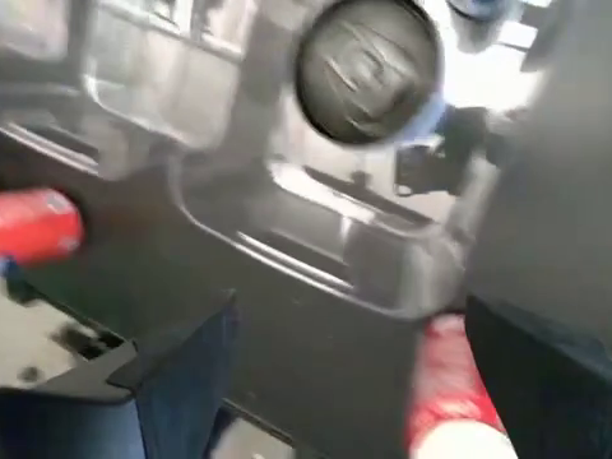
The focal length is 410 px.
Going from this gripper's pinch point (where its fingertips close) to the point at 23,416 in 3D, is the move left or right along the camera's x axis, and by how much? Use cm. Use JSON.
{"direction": "left", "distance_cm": 3.9}

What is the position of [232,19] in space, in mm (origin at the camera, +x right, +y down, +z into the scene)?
(-56, -162, 318)

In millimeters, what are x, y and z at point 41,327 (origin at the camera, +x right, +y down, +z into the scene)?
(-313, 116, 490)

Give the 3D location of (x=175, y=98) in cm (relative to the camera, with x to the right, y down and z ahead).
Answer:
(-11.1, -11.1, 35.0)

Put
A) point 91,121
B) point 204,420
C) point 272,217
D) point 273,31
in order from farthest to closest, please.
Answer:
point 91,121
point 272,217
point 273,31
point 204,420

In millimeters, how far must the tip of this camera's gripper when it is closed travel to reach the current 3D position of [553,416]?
51

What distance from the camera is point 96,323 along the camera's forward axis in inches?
17.68

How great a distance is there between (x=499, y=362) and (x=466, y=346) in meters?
0.188

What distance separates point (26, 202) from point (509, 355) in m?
0.416

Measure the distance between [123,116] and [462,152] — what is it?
0.957ft

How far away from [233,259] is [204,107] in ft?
0.431

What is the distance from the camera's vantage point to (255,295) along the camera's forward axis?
36.8 cm

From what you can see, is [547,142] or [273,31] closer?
[547,142]

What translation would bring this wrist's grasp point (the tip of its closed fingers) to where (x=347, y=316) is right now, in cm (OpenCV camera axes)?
(2.2, 5.4, 23.2)

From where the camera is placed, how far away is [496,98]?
0.879ft

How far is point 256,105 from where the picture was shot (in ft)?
1.070

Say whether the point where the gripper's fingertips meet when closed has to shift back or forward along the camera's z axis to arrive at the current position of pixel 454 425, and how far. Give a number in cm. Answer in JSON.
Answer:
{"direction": "forward", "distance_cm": 9.3}

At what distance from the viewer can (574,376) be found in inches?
2.62

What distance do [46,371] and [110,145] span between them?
0.312m

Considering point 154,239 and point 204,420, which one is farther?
point 154,239

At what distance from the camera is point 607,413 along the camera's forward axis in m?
0.060

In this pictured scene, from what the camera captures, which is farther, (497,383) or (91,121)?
(91,121)

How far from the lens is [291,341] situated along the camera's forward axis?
36.7cm

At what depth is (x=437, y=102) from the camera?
13.7 centimetres

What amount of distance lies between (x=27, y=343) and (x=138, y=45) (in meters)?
0.391

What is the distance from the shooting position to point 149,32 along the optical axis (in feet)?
1.131

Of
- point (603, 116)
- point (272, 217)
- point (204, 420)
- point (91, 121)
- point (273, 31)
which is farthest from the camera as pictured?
point (91, 121)
